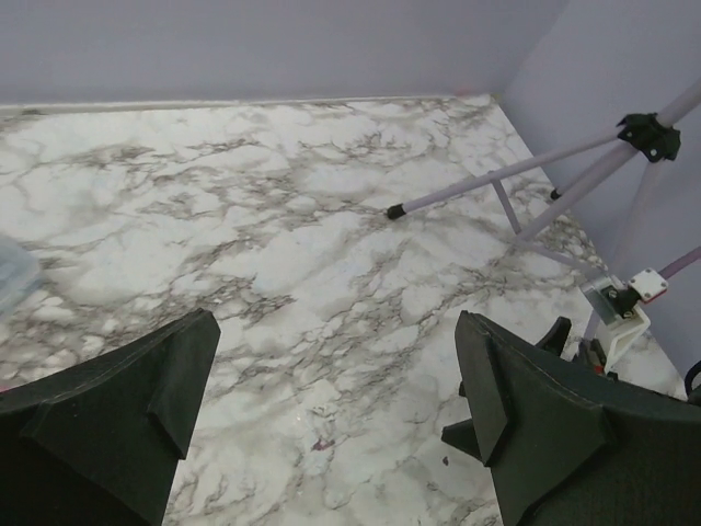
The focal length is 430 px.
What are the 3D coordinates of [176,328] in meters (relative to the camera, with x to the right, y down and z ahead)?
(-0.051, 0.017, 0.123)

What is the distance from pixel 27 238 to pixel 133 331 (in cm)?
15.6

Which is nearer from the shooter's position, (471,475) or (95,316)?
(95,316)

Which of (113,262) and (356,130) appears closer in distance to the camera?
(113,262)

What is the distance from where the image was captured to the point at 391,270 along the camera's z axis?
59.5 centimetres

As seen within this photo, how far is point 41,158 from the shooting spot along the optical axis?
51.1 centimetres

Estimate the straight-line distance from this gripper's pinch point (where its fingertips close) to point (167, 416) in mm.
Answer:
60

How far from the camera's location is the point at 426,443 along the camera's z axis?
0.494 m

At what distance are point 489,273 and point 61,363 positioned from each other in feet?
1.805

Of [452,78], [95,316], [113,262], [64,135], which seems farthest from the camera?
[452,78]

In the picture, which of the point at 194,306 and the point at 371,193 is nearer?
the point at 194,306

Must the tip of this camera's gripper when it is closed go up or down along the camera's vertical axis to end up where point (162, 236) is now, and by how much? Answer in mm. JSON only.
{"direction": "up", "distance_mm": 57}

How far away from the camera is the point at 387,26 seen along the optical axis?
64.8 centimetres

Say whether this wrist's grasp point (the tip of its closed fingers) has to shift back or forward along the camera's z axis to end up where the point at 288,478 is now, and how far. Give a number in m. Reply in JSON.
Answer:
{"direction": "forward", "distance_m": 0.283}

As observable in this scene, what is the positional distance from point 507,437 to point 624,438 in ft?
0.164

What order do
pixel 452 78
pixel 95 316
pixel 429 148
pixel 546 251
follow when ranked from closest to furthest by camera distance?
1. pixel 95 316
2. pixel 546 251
3. pixel 429 148
4. pixel 452 78

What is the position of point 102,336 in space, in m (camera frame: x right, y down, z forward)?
(-0.260, 0.071, 0.439)

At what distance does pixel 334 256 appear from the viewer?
57.5 centimetres

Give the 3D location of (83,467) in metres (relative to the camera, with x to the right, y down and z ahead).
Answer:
(-0.050, 0.037, 0.079)

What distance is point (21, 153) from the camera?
50.6 cm

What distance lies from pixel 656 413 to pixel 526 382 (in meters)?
0.033

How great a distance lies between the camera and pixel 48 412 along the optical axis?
2.75 inches

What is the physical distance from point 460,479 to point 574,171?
594 mm

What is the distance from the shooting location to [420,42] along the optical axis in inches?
27.54

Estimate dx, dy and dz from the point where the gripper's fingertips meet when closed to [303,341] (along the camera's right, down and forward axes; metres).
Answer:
(-0.052, 0.067, 0.357)

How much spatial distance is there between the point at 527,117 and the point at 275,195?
57.1 centimetres

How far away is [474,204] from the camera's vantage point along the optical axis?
71.3 centimetres
